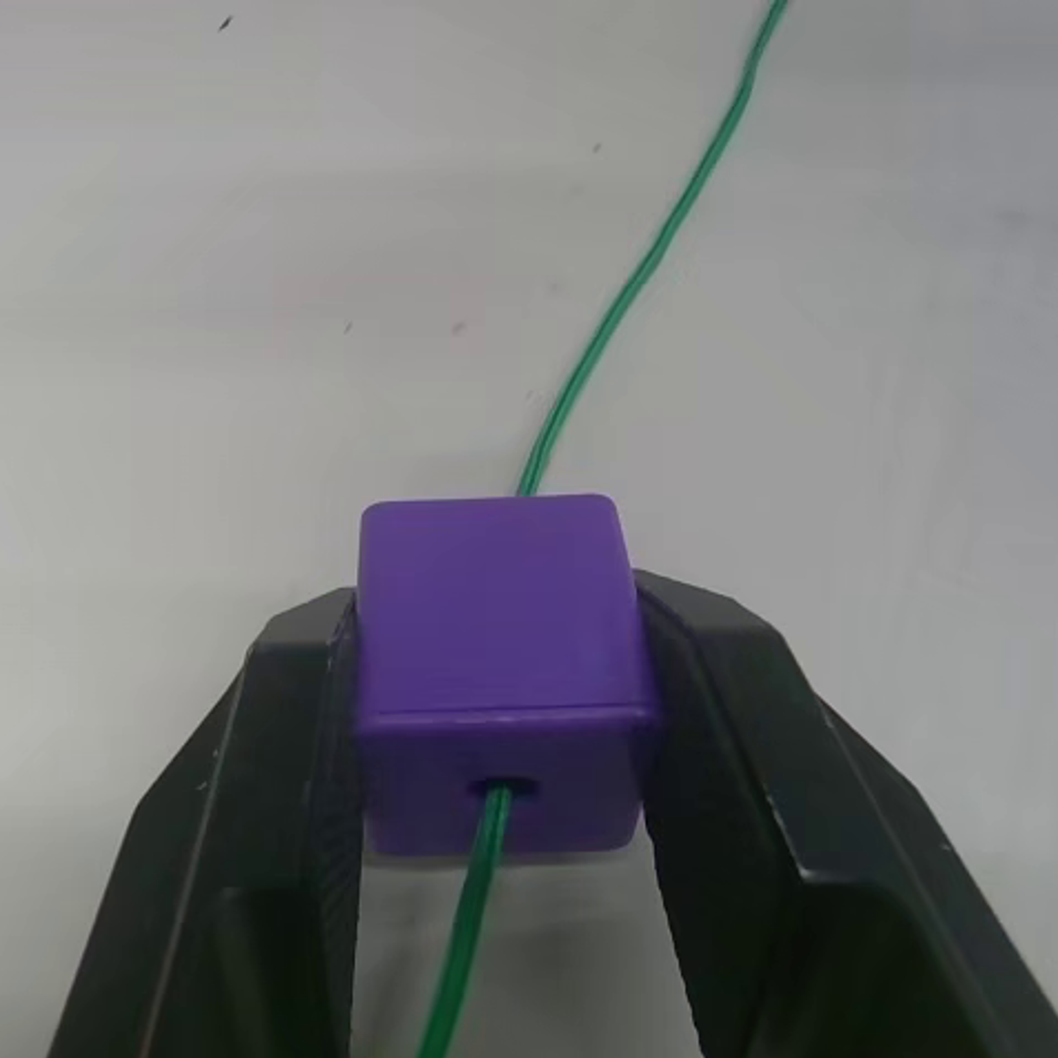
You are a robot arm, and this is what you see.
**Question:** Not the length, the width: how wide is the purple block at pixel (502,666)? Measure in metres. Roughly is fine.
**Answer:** Approx. 0.03 metres

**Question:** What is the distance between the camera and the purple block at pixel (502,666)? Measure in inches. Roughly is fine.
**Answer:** Approx. 3 inches

